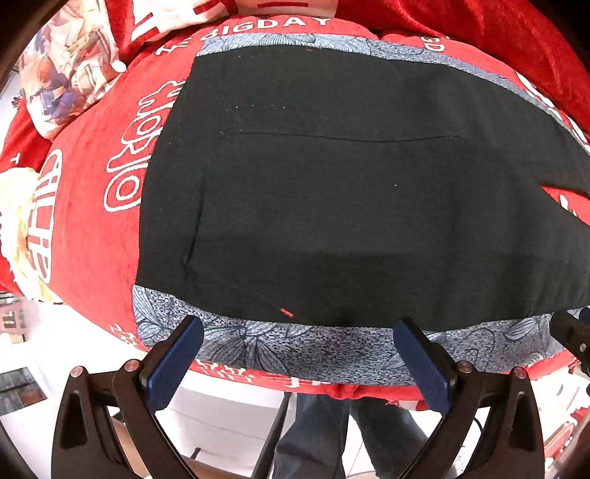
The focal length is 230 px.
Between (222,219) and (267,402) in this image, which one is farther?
(267,402)

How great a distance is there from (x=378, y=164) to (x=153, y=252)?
0.178 m

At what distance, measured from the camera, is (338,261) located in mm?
140

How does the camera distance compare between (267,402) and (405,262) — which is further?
(267,402)

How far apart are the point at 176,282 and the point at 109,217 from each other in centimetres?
12.7

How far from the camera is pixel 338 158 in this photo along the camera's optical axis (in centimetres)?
14.6

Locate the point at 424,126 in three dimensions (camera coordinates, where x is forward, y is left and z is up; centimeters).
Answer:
(14.2, -10.3, 10.1)

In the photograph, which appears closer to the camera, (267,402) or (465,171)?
(465,171)

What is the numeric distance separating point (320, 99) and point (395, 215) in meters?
0.108

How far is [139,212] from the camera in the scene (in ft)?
0.559

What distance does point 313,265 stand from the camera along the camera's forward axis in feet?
0.460

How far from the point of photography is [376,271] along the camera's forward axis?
0.453ft

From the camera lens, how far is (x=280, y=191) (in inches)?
5.75

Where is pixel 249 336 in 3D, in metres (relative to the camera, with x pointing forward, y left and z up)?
(0.140, 0.032, -0.056)

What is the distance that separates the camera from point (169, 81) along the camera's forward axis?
0.188 meters

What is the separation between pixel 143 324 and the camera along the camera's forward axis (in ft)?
0.486

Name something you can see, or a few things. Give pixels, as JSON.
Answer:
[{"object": "printed cushion", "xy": [66, 70]}]

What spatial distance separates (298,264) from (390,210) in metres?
0.071
